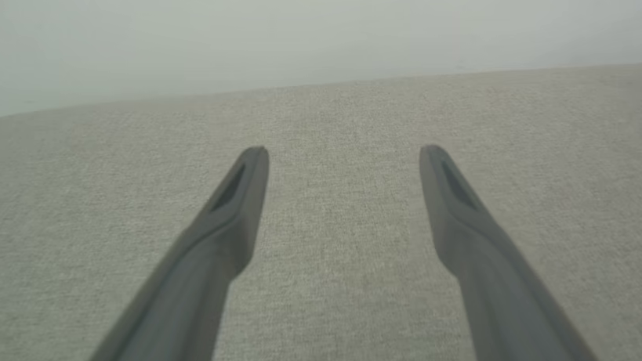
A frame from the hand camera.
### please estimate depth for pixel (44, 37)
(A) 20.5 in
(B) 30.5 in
(A) 20.5 in

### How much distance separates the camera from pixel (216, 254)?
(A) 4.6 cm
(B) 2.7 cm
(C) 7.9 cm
(C) 7.9 cm

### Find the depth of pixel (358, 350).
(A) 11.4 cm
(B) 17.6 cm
(B) 17.6 cm

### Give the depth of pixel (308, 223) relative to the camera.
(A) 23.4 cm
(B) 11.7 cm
(A) 23.4 cm

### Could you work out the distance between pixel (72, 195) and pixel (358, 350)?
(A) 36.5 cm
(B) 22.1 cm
(B) 22.1 cm

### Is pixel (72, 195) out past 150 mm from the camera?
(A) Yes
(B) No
(A) Yes

